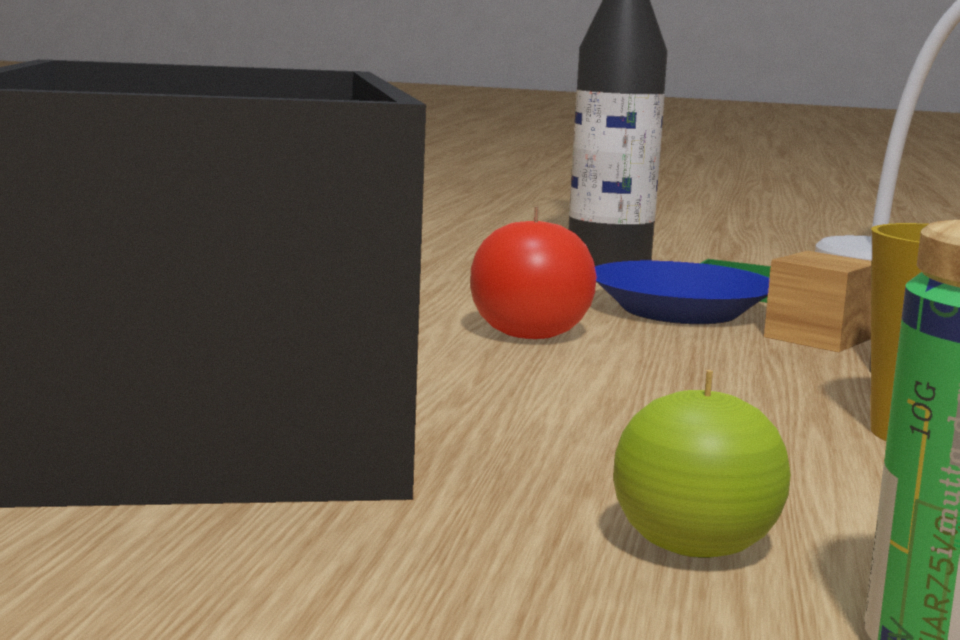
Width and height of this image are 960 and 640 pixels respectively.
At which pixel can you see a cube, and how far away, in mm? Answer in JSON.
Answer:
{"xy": [819, 300], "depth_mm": 843}

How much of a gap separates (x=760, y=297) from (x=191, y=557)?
523 mm

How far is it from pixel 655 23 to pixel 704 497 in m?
0.68

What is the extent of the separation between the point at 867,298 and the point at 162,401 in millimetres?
523

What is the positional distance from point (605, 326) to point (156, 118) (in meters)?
0.45

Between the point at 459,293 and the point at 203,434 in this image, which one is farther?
the point at 459,293

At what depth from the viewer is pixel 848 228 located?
139.1 cm

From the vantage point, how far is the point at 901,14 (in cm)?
379.2

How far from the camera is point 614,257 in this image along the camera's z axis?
1.09m

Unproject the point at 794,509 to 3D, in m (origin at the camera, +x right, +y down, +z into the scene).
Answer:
(0.139, 0.084, 0.558)

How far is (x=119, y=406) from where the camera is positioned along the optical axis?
519mm

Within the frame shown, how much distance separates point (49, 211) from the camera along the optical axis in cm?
49.6

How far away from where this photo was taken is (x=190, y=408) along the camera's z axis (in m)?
0.52

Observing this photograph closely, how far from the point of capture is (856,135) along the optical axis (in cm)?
273.6

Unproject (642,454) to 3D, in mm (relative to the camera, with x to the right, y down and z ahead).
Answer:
(62, 51, 484)

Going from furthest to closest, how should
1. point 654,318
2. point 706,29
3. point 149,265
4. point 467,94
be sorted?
point 706,29
point 467,94
point 654,318
point 149,265

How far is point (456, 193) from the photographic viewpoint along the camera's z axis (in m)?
1.53

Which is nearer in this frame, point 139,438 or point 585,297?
point 139,438
